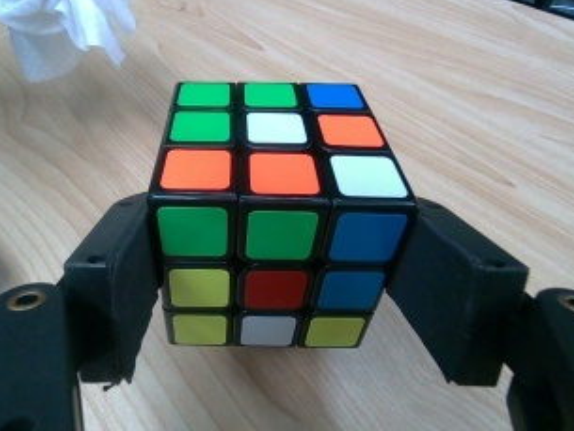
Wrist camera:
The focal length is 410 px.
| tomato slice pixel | not in this picture |
| cube in frame | true |
